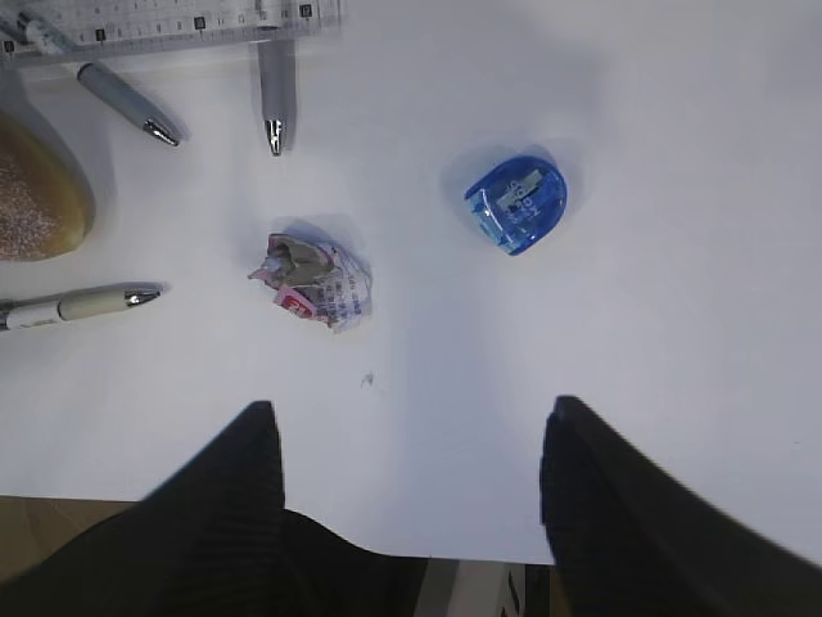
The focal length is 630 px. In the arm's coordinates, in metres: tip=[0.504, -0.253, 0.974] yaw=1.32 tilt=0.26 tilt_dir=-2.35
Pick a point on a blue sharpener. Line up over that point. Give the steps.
Blue sharpener: at (518, 202)
Spot straight below the gripper: (483, 234)
Error right in the picture ≈ 0.015 m
Error up in the picture ≈ 0.015 m
Picture right, in the arm's axes = (cos(yaw), sin(yaw)) = (cos(1.32), sin(1.32)) = (0.248, 0.969)
Picture up, in the arm's axes = (-sin(yaw), cos(yaw)) = (-0.969, 0.248)
Move = error right × picture right + error up × picture up = 0.015 × (0.248, 0.969) + 0.015 × (-0.969, 0.248) = (-0.011, 0.018) m
Target = tip + move = (0.504, -0.253) + (-0.011, 0.018) = (0.493, -0.235) m
Length of the move = √((-0.011)² + 0.018²) = 0.021 m
Already lined up (within 0.02 m)? 0.021 ≥ 0.02, so no
